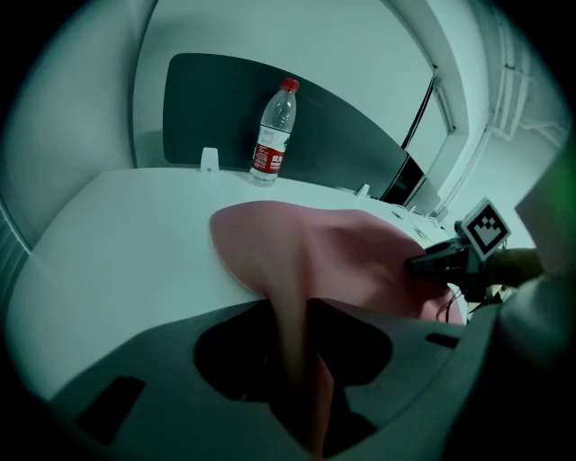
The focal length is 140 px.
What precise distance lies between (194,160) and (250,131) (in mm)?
144

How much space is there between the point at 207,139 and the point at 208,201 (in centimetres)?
15.1

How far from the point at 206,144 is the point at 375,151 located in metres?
0.504

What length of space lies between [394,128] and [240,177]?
832mm

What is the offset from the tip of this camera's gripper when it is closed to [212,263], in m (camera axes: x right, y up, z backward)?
(-0.094, 0.016, -0.034)

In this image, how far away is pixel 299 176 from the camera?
1.260 ft

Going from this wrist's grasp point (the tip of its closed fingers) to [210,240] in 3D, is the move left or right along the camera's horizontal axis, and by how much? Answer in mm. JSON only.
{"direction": "left", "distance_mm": 108}

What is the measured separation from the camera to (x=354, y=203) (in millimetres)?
423

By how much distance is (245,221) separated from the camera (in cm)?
14.9

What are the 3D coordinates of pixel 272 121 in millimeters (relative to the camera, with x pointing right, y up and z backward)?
(-28, 204, -210)

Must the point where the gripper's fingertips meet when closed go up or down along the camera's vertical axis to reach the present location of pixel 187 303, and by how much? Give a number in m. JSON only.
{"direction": "down", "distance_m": 0.018}

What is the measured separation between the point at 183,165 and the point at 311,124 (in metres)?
0.325

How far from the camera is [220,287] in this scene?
0.420 feet

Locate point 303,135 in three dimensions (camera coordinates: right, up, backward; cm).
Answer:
(4.1, 23.8, -29.5)

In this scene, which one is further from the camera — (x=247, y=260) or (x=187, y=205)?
(x=187, y=205)

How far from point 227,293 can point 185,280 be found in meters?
0.048

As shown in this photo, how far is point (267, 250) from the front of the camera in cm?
13.2

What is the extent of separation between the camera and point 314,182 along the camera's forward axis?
41.4 cm

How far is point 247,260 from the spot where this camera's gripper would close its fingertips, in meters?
0.057

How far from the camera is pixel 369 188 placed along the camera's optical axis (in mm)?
497

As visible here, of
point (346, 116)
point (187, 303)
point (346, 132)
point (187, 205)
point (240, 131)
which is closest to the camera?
point (187, 303)

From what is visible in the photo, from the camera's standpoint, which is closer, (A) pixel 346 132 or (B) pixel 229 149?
(B) pixel 229 149

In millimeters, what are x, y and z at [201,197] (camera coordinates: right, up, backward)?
(-154, 60, -216)

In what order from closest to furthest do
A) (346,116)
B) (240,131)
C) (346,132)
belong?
(240,131) < (346,116) < (346,132)

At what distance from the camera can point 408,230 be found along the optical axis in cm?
43.5

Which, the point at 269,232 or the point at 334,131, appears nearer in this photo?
the point at 269,232

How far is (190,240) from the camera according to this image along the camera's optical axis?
6.05 inches
